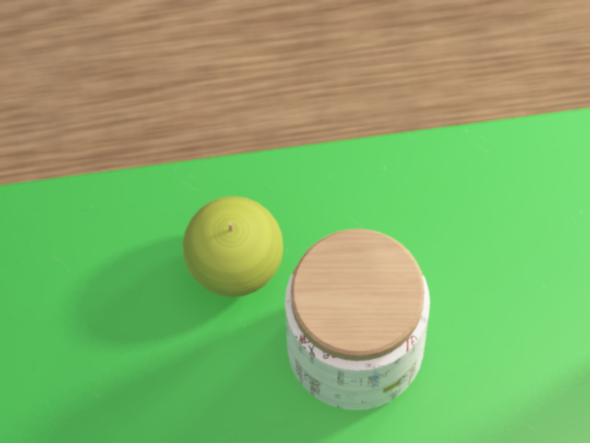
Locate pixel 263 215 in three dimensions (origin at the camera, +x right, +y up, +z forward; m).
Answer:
(-0.020, 0.004, 1.403)

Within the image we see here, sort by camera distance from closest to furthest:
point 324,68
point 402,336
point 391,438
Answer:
1. point 402,336
2. point 391,438
3. point 324,68

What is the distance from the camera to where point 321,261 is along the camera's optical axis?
1.331 metres

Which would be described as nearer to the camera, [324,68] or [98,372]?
[98,372]

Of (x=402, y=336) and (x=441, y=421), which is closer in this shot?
(x=402, y=336)

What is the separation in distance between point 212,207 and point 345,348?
149mm

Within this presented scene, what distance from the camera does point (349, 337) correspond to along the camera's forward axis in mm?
1313

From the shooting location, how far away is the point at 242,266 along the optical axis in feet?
4.559

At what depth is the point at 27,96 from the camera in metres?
2.492

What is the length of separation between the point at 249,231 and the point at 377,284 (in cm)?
10.7

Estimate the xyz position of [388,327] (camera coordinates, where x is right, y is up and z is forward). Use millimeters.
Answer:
(55, -62, 1315)

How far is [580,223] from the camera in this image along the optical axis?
57.19 inches

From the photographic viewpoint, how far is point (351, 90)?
98.05 inches

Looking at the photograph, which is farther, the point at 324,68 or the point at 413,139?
the point at 324,68

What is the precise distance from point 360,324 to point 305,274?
45 mm

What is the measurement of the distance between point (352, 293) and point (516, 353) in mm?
150

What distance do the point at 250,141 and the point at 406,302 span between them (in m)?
1.162

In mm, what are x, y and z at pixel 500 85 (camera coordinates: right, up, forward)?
(229, 152, 2491)

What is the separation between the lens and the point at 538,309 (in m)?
1.431

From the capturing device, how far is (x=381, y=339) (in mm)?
1313

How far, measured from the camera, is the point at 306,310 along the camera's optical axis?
4.330ft

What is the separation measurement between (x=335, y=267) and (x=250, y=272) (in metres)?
0.082

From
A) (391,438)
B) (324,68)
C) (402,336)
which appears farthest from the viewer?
(324,68)
